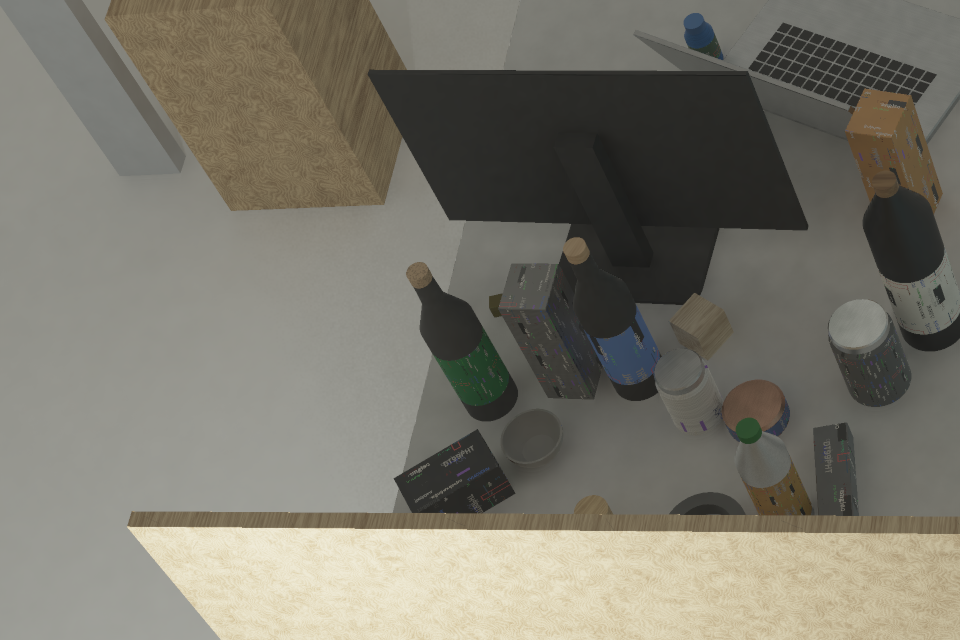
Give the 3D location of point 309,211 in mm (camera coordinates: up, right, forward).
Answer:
(210, -330, 5258)

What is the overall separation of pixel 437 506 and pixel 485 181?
18.44 inches

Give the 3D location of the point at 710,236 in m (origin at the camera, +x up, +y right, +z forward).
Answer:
(0.115, 0.318, 3.748)

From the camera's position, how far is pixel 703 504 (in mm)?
3482

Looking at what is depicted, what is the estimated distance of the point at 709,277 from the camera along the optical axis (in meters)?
3.721

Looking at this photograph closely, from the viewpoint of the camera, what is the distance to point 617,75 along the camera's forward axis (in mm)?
3445

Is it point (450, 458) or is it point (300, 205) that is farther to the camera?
point (300, 205)

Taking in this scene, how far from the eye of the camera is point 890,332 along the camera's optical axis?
3423 millimetres

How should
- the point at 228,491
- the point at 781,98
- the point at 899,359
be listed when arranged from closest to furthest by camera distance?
the point at 899,359, the point at 781,98, the point at 228,491

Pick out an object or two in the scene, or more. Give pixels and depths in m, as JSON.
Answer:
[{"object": "jar", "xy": [869, 353], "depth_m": 3.414}, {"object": "laptop", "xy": [839, 59], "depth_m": 3.852}]

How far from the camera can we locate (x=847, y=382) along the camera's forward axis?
3490 mm

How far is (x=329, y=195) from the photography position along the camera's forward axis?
5.209 m

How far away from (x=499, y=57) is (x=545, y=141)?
68.46 inches

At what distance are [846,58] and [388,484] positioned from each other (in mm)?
1354

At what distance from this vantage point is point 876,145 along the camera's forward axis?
3507mm

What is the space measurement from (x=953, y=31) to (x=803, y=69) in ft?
0.709

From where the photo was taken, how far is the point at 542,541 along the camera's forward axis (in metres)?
2.859

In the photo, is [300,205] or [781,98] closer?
[781,98]
